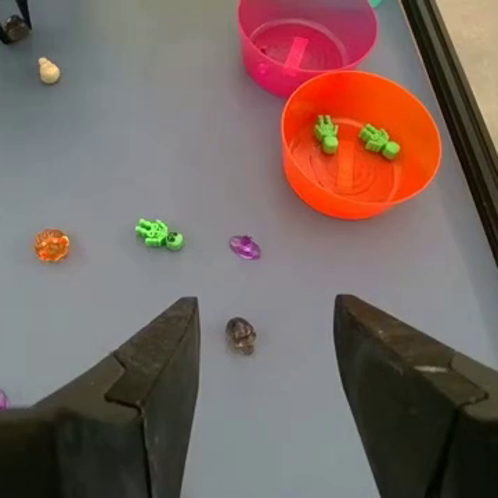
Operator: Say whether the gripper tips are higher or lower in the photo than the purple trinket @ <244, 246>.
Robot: The gripper tips are lower in the photo.
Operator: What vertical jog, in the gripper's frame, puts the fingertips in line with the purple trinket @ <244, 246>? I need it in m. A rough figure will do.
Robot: The up/down offset of the purple trinket @ <244, 246> from the tool axis, in the gripper's frame, is 0.06 meters down.
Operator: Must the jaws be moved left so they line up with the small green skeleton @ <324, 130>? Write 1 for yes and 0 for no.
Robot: 0
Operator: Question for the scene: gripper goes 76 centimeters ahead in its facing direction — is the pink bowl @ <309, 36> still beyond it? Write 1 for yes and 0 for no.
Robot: 0
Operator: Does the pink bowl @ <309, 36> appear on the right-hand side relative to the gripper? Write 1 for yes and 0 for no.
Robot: 1
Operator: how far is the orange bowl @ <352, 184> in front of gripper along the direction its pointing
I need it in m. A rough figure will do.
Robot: The approach-axis offset between the TCP and the orange bowl @ <352, 184> is 0.26 meters.
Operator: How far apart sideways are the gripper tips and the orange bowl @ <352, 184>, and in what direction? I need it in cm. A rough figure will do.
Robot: The left/right gap between the gripper fingers and the orange bowl @ <352, 184> measures 9 centimeters right.
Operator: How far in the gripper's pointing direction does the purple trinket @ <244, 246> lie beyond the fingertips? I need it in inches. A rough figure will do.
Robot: Counting only the direction the gripper points, the purple trinket @ <244, 246> is ahead of the jaw tips by 8 inches.
